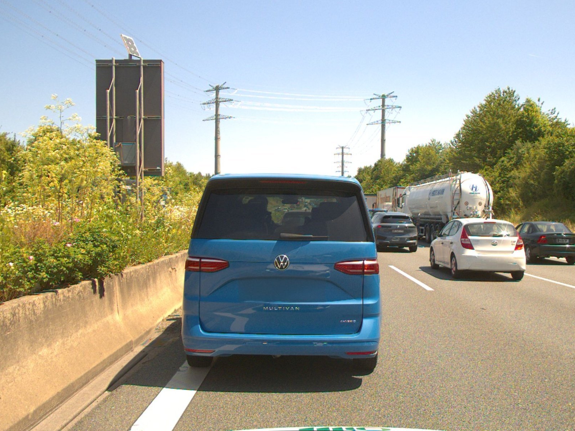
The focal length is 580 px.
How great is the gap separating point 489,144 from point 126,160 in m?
58.8

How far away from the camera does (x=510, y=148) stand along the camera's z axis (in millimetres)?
66284

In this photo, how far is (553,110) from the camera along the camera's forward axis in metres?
65.9

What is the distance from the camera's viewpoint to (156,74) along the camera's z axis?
11039 millimetres

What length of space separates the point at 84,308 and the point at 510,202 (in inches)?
2159

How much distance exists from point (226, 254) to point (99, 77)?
7286 millimetres

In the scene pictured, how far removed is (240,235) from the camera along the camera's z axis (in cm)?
502

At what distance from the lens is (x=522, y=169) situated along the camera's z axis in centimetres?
5535

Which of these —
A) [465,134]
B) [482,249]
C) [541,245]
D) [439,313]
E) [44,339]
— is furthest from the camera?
[465,134]

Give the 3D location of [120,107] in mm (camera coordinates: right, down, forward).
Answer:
(-3128, -1925, 11040)

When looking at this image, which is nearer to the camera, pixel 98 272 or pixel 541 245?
pixel 98 272

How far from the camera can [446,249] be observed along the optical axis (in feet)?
51.0

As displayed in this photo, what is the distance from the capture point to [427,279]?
1378cm

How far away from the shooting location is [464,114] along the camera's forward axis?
73577 millimetres

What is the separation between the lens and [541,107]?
66916 mm

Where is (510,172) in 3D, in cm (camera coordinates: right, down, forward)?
(2291, -425, 5868)

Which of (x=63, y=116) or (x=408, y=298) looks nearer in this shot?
(x=63, y=116)

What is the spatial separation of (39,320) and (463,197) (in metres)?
27.0

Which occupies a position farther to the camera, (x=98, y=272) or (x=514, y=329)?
(x=514, y=329)

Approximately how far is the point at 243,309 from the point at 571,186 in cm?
4284

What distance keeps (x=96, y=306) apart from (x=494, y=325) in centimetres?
530

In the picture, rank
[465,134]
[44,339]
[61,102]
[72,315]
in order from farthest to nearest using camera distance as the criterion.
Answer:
[465,134] > [61,102] > [72,315] > [44,339]

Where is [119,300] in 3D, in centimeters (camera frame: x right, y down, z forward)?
(-193, 93, 680)
